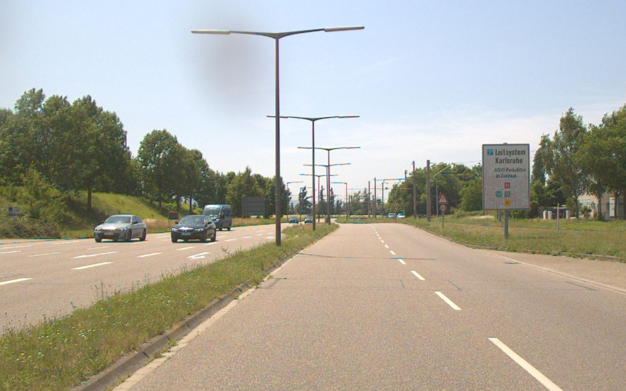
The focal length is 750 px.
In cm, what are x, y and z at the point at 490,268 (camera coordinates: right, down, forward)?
(555, 215, 2307)

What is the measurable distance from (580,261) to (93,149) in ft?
167

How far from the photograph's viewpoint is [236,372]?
7.46 m

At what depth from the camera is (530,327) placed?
34.2 feet

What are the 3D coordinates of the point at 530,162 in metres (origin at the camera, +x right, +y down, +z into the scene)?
(11.01, -1.61, 37.43)

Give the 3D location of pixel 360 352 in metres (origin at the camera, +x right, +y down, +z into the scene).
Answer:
(0.54, 1.70, 8.50)

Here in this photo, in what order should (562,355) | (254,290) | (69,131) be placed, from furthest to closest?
(69,131) > (254,290) > (562,355)

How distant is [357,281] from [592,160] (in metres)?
67.1

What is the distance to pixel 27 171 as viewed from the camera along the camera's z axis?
67.9m

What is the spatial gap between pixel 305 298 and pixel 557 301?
15.5ft

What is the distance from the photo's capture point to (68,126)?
2624 inches

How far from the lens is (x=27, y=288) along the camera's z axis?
609 inches

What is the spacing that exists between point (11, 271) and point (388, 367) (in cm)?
1551

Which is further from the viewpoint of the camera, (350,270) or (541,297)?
(350,270)

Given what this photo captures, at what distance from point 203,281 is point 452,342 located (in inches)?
264

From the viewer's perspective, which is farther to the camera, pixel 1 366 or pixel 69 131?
pixel 69 131

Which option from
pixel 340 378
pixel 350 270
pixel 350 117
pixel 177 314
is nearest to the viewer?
pixel 340 378

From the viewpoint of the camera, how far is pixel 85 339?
805cm

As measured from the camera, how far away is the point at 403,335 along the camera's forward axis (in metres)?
9.75

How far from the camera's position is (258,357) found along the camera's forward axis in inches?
322

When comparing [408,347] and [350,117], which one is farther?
[350,117]

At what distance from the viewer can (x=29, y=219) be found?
169 feet

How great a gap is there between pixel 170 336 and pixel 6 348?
6.42ft
